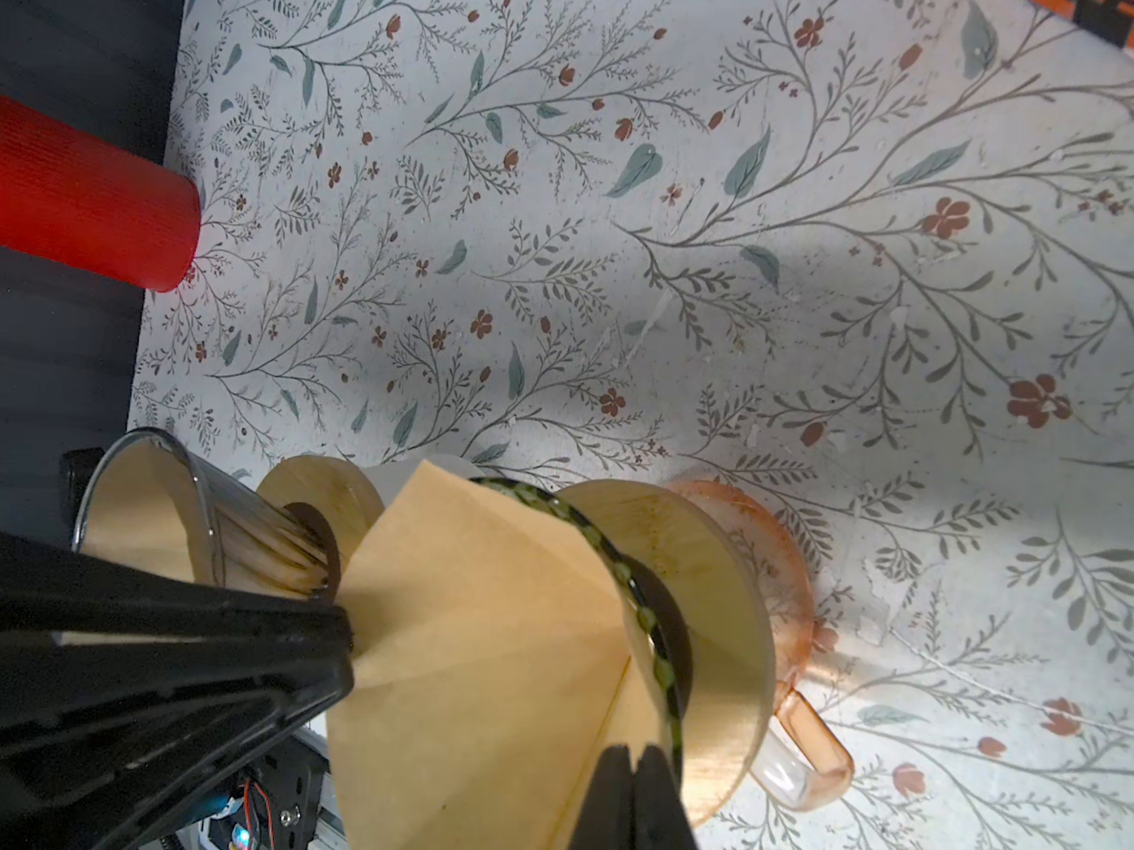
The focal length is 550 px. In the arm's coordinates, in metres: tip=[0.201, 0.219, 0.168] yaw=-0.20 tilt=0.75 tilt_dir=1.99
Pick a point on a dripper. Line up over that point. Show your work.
Dripper: pixel (710, 598)
Going straight down, the gripper lands at: (733, 691)
Offset right in the picture ≈ -0.006 m
Offset up in the picture ≈ 0.023 m
Picture right, in the arm's axes = (cos(yaw), sin(yaw)) = (cos(-0.20), sin(-0.20)) = (0.980, -0.199)
Picture up, in the arm's axes = (-sin(yaw), cos(yaw)) = (0.199, 0.980)
Move = offset right × picture right + offset up × picture up = -0.006 × (0.980, -0.199) + 0.023 × (0.199, 0.980) = (-0.001, 0.024) m
New position = tip + move = (0.201, 0.219) + (-0.001, 0.024) = (0.200, 0.243) m
Length of the move = √((-0.001)² + 0.024²) = 0.024 m
Lined up already (within 0.02 m)? 0.024 ≥ 0.02, so no
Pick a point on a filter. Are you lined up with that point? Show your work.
Filter: pixel (487, 648)
Going straight down, the gripper lands at: (733, 691)
Offset right in the picture ≈ -0.049 m
Offset up in the picture ≈ 0.014 m
Picture right, in the arm's axes = (cos(yaw), sin(yaw)) = (cos(-0.20), sin(-0.20)) = (0.980, -0.199)
Picture up, in the arm's axes = (-sin(yaw), cos(yaw)) = (0.199, 0.980)
Move = offset right × picture right + offset up × picture up = -0.049 × (0.980, -0.199) + 0.014 × (0.199, 0.980) = (-0.045, 0.023) m
New position = tip + move = (0.201, 0.219) + (-0.045, 0.023) = (0.156, 0.242) m
Length of the move = √((-0.045)² + 0.023²) = 0.051 m
Lined up (within 0.02 m)? 0.051 ≥ 0.02, so no
